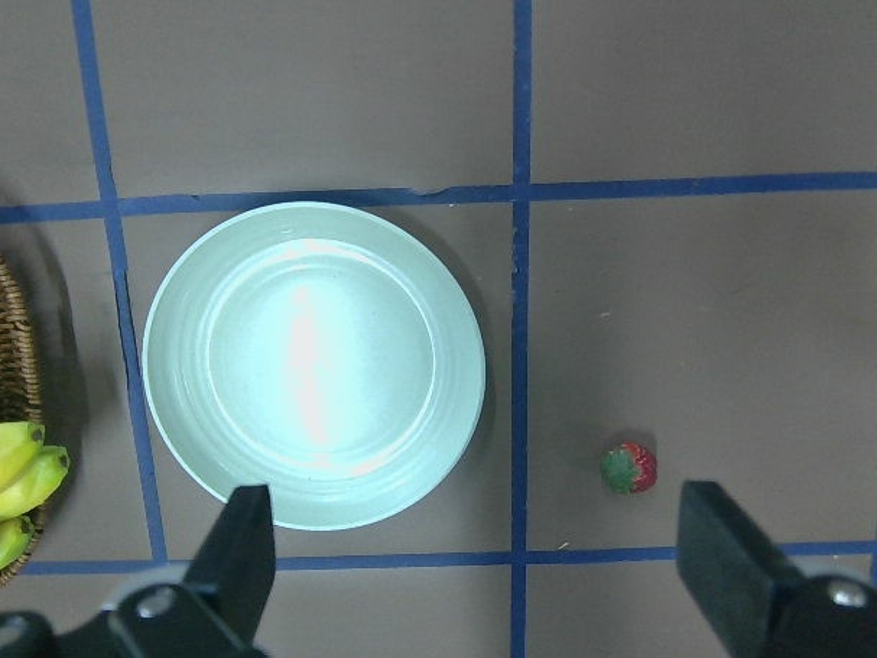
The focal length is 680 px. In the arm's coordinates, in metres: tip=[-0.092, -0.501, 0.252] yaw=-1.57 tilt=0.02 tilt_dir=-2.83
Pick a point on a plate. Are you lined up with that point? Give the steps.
Plate: at (314, 357)
Where the gripper would land: (452, 307)
Gap right in the image ≈ -0.083 m
Gap up in the image ≈ -0.032 m
Image right, in the arm's axes = (cos(yaw), sin(yaw)) = (cos(-1.57), sin(-1.57)) = (0.001, -1.000)
Image up, in the arm's axes = (-sin(yaw), cos(yaw)) = (1.000, 0.001)
Move = gap right × image right + gap up × image up = -0.083 × (0.001, -1.000) + (-0.032) × (1.000, 0.001) = (-0.032, 0.083) m
Target = tip + move = (-0.092, -0.501) + (-0.032, 0.083) = (-0.124, -0.418) m
Length of the move = √((-0.032)² + 0.083²) = 0.089 m
Lined up (within 0.02 m)? 0.089 ≥ 0.02, so no
